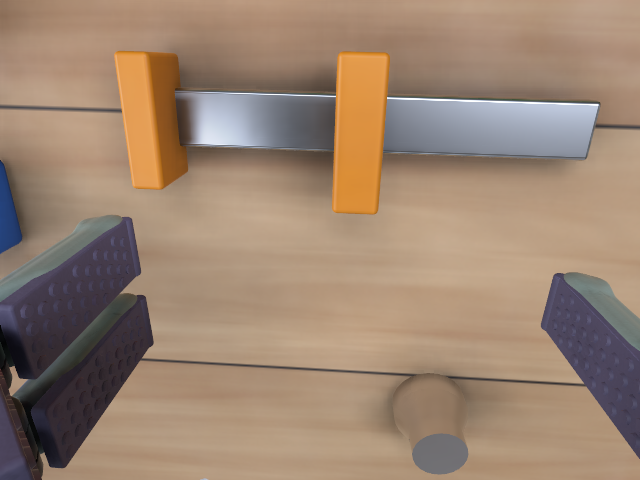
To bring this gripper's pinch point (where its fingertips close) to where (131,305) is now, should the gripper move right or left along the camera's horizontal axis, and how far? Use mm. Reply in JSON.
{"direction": "left", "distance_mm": 62}

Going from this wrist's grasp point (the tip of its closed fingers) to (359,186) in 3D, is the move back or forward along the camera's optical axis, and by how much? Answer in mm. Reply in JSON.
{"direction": "forward", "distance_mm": 32}

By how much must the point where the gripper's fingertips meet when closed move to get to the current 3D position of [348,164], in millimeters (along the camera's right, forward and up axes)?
(4, 30, 43)

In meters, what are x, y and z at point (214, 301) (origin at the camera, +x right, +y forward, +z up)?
(-0.062, 0.256, -0.036)

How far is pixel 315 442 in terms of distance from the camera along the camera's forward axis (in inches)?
11.51

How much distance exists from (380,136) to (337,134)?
0.01 metres

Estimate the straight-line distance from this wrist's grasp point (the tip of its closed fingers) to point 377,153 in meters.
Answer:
0.06

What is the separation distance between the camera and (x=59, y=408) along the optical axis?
0.316 ft

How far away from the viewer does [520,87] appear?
20.3cm

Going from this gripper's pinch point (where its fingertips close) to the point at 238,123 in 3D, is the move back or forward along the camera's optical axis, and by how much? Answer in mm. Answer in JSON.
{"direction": "forward", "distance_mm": 67}

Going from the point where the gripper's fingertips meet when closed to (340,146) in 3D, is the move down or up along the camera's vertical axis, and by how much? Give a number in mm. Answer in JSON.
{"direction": "up", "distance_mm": 49}

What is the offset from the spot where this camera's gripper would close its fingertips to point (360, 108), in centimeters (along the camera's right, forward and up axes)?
(0.8, 2.2, 6.1)

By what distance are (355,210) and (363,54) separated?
0.181ft

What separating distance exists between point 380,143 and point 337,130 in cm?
1.6

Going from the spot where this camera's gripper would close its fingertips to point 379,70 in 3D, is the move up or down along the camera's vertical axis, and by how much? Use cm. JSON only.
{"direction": "up", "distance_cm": 7.3}

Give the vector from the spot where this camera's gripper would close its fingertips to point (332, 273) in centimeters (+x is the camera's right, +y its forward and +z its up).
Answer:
(0.1, 11.2, -0.3)

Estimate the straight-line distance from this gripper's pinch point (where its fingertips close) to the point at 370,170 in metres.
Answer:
0.05

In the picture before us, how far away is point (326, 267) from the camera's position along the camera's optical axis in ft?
0.80

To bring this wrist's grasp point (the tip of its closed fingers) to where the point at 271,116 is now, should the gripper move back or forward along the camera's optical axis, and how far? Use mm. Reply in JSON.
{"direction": "forward", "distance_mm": 65}

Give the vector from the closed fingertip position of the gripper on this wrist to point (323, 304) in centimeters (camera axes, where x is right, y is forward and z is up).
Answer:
(-0.4, 12.0, -2.2)
